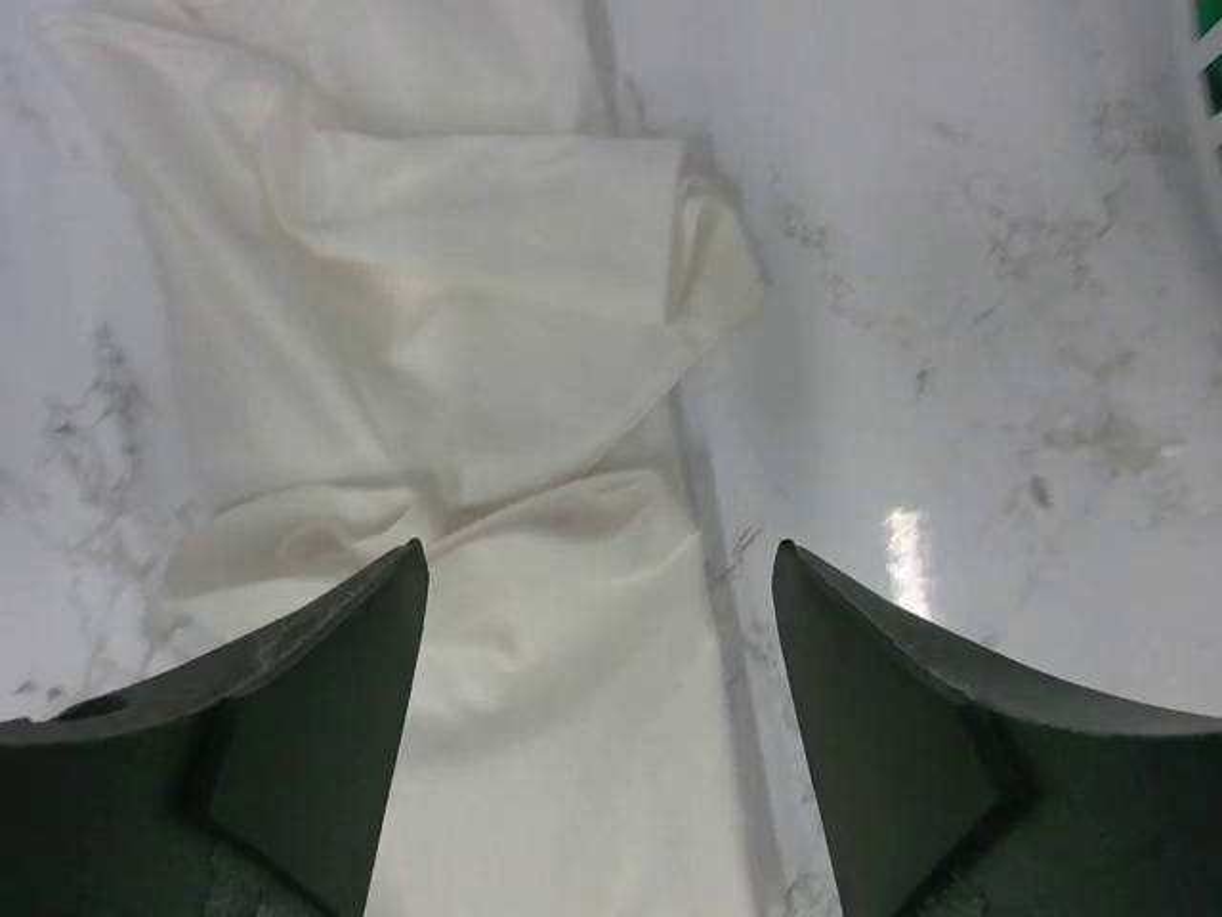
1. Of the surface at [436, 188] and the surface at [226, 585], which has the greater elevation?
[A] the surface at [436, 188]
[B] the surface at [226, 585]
[B]
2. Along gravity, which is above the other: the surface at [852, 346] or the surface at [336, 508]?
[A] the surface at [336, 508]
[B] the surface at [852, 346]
[A]
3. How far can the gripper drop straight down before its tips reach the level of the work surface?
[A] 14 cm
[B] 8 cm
[A]
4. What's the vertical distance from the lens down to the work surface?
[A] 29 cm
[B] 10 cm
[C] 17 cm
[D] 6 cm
[A]
